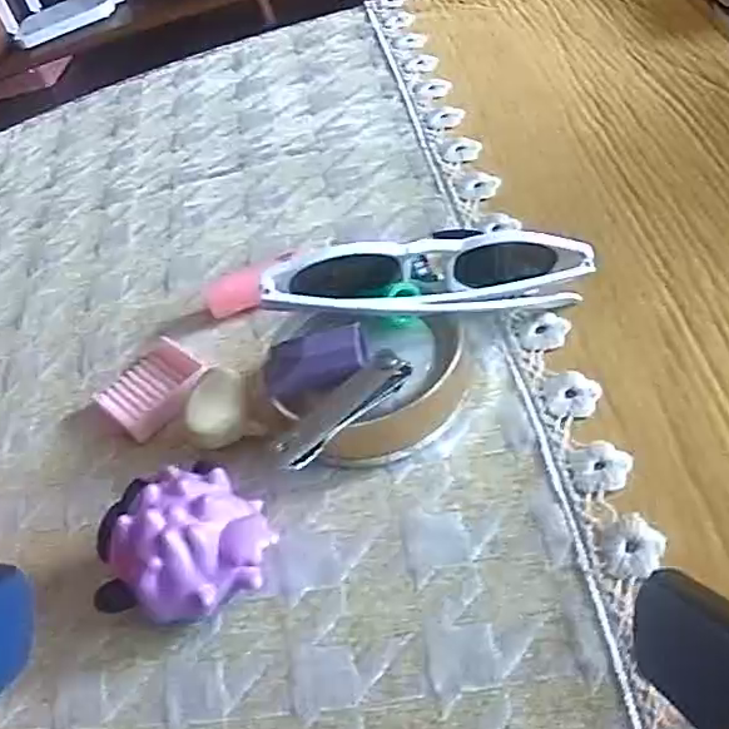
Question: Range to the purple spiky toy? Write not visible for anything that's not in the picture.
Answer: 279 millimeters.

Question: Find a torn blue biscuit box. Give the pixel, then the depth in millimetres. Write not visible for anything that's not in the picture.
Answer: not visible

Question: Locate a gold tin with one point. Write not visible for anything that's not in the picture.
Answer: 421,401

Question: At which pixel can you see the purple block, and how far away, in millimetres? Write not visible for anything that's not in the picture.
Answer: 317,360, 326 millimeters

Question: How far away does the beige cap sit from the point where this was shot? Write not visible for anything that's not in the picture.
Answer: 345 millimeters.

